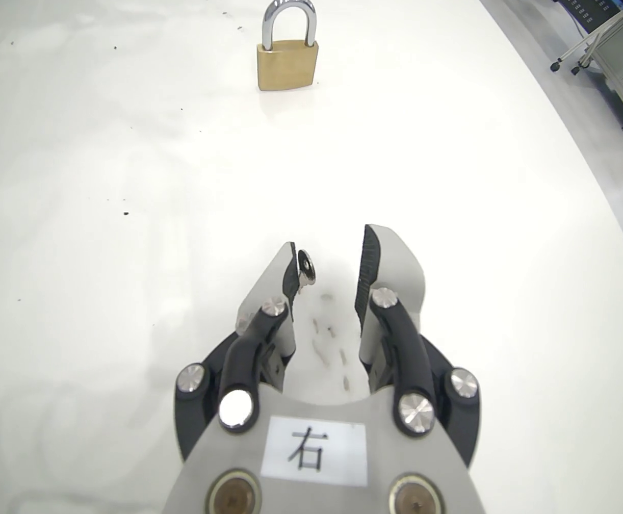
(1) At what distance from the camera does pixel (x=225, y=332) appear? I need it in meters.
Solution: Pixel (x=225, y=332) sits about 0.134 m away.
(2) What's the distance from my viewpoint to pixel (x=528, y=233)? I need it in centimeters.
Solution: It's about 18.7 cm away.
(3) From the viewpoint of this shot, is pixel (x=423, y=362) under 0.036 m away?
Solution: No.
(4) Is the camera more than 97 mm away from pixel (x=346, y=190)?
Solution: Yes.
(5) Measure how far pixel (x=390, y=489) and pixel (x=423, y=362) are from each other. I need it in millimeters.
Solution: Estimated: 31 mm.
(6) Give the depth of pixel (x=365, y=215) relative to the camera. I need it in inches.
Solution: Its depth is about 6.5 in.
